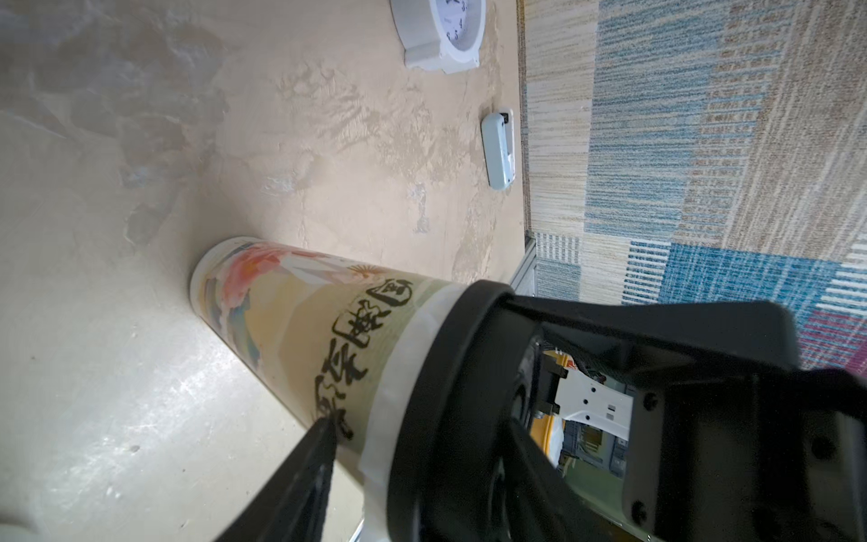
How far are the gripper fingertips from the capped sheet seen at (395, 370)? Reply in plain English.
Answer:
Distance from the claw tips to the capped sheet seen at (395, 370) is estimated at 0.024 meters.
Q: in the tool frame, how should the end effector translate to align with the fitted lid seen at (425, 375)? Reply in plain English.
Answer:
In its own frame, the gripper should go toward the fitted lid seen at (425, 375) by 0.001 meters to the right and 0.024 meters up.
